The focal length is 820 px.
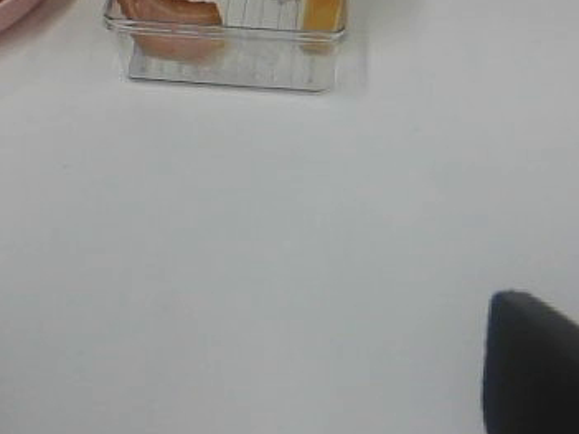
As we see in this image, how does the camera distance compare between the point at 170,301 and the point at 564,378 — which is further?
the point at 170,301

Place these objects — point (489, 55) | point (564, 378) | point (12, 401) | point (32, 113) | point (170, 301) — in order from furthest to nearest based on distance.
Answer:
point (489, 55), point (32, 113), point (170, 301), point (12, 401), point (564, 378)

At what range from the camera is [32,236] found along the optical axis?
404 mm

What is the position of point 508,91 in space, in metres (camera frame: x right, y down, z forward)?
(0.122, -0.071, 0.471)

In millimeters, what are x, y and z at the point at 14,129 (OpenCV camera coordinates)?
(-151, -48, 443)

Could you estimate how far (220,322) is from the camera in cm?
38.2

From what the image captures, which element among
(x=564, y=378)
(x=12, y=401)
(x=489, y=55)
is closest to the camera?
(x=564, y=378)

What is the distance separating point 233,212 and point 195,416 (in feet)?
0.348

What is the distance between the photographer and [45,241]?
0.402m

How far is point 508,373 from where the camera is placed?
0.116m

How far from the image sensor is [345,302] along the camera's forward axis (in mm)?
390

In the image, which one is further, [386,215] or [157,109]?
[157,109]

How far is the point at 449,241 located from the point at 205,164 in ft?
0.426

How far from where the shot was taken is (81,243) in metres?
0.403

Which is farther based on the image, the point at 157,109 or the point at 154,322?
the point at 157,109

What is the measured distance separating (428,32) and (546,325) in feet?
1.346

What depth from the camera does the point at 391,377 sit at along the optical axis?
0.371 meters

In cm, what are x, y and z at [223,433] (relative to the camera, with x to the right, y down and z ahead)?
(-2.8, 9.0, 35.3)

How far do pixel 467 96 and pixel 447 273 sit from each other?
11.8 centimetres

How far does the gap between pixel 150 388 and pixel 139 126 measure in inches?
5.98

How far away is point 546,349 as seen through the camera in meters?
0.105

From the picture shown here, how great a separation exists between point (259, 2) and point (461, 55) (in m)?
0.127

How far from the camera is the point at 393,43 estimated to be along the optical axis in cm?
49.1
